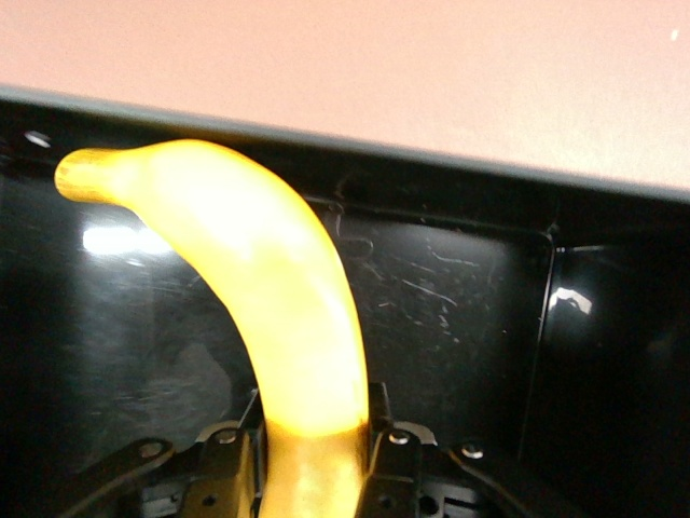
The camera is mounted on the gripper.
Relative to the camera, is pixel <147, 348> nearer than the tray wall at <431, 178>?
No.
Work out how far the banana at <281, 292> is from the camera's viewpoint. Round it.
11 cm.
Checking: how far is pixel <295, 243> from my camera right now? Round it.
11 cm.
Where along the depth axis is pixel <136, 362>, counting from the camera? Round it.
22 cm.
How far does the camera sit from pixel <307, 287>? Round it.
11 cm.
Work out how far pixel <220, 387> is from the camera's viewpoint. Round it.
22 cm.
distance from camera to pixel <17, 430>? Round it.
22 cm.
